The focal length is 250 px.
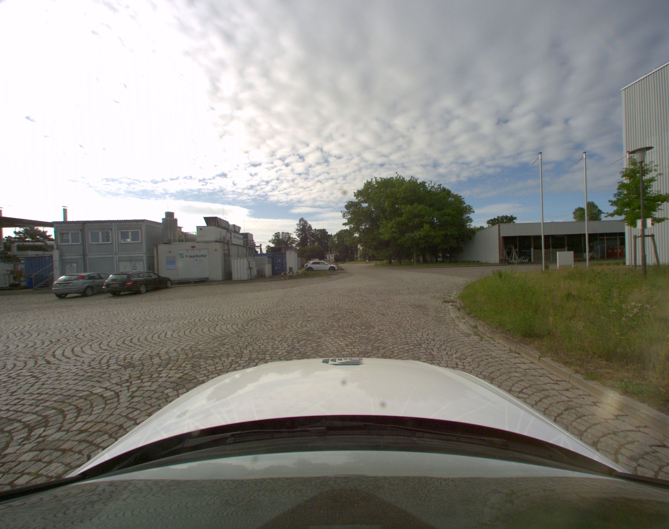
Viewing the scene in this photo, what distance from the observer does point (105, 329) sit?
20.1 feet

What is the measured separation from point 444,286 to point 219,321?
11.2m

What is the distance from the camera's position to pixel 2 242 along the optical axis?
98.0 ft

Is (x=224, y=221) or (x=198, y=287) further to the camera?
(x=224, y=221)

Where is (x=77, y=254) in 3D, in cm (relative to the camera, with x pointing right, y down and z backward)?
(-2291, -70, -2192)

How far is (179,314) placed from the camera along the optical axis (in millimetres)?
7610

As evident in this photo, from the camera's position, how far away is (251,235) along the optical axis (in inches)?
1342

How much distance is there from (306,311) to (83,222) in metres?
25.8

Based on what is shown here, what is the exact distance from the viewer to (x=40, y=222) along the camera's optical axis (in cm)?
2736

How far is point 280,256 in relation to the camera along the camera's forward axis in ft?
95.8

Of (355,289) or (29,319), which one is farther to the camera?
(355,289)

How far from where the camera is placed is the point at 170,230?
22836mm

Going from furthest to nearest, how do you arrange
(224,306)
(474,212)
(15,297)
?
(474,212) → (15,297) → (224,306)

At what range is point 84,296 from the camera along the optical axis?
1602 centimetres

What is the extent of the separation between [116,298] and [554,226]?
159 feet

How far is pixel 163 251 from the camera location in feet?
73.8

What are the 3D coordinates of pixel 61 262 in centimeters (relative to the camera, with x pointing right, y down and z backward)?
(-2421, -2, -2178)

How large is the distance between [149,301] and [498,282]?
1548 cm

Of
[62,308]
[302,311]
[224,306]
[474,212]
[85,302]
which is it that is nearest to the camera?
[302,311]

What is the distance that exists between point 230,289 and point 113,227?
14289mm

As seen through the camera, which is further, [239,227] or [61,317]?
[239,227]

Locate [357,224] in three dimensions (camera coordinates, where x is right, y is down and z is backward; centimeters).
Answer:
(325, -687, -4480)

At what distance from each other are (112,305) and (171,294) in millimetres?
4243
